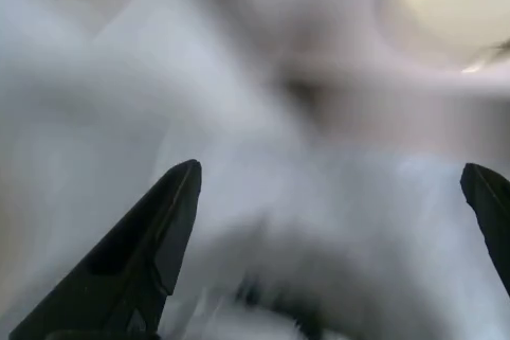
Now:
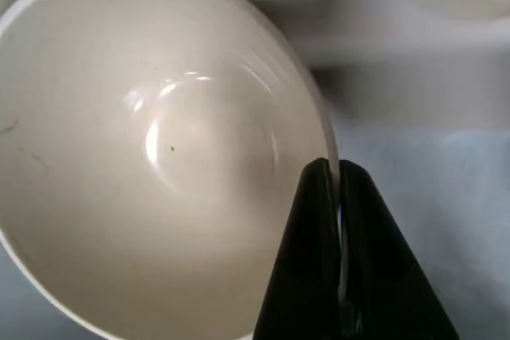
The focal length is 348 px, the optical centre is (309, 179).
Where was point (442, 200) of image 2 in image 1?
[394, 219]
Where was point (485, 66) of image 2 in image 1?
[441, 106]
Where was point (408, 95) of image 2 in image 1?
[376, 121]
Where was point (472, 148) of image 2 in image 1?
[424, 176]
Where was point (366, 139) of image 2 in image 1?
[334, 156]
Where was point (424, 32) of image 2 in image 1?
[395, 67]
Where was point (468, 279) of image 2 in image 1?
[408, 291]
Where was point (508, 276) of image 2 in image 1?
[443, 292]
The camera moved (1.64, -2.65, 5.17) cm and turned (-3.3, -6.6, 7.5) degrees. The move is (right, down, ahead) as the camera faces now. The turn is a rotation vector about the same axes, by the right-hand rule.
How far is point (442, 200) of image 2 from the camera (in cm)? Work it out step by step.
Same point in image 1: (394, 219)
Lens distortion: small
Corrected for the turn = (394, 219) rotated by (3.3, 6.6, -7.5) degrees = (441, 185)
Disparity in y = 185 - 200 = -15 px
Pixels from centre = 185 - 179 = 6 px
Depth = (focal length * move down - pixels from centre * move ahead) / disparity = (348 * (-2.65) - 6 * 5.17) / (-15) = (-922.2 - 31.02) / (-15) = -953.22 / (-15) = 63.5 cm
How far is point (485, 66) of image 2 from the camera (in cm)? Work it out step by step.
Same point in image 1: (441, 106)
Lens distortion: small
Corrected for the turn = (441, 106) rotated by (3.3, 6.6, -7.5) degrees = (479, 60)
Disparity in x = 479 - 485 = -6 px, too small to triangulate
Depth by eye ≈ 48.5 cm
